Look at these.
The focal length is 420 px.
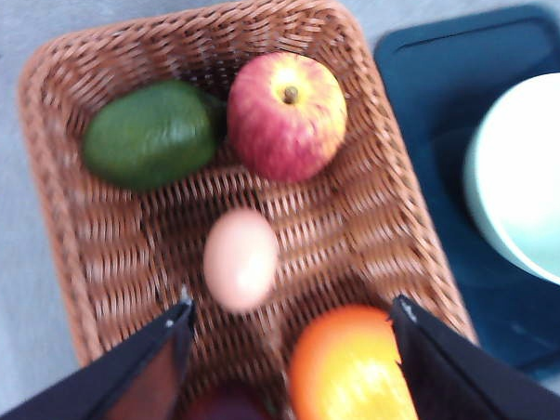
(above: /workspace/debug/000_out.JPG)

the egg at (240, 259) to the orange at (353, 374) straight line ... 8.6cm
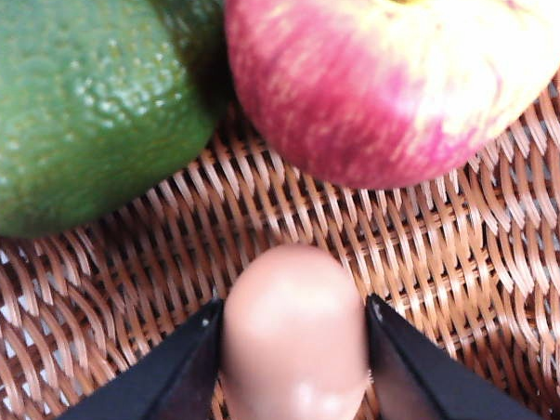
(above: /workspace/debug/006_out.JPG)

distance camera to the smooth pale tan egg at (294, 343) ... 10.7cm
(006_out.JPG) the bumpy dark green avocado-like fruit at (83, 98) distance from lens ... 8.8cm
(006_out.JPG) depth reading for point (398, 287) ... 14.6cm
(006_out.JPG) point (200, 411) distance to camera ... 10.7cm
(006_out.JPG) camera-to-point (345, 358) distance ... 11.1cm
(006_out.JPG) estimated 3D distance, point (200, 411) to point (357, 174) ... 7.1cm
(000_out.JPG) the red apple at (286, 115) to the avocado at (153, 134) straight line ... 7.3cm
